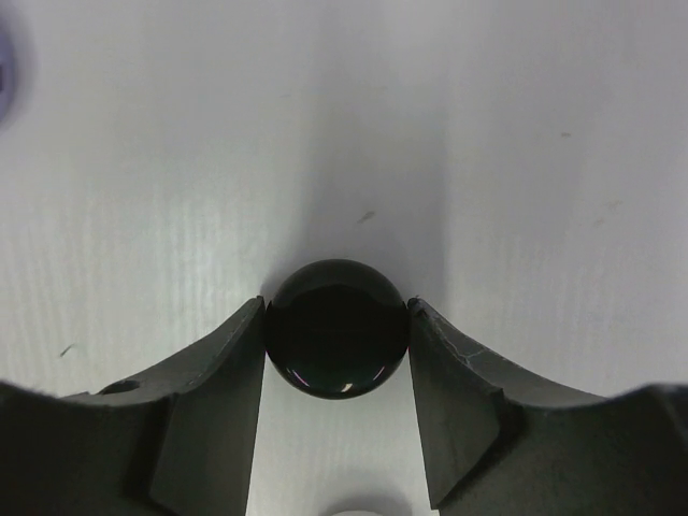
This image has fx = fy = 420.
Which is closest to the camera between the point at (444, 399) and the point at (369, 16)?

The point at (444, 399).

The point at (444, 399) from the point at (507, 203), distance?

7.5 cm.

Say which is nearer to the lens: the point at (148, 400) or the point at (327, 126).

The point at (148, 400).

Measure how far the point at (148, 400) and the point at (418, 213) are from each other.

10.5 cm.

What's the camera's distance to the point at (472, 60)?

13.2 cm.

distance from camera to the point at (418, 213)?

14.4 cm.

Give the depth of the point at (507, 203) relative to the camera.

14.2 cm.

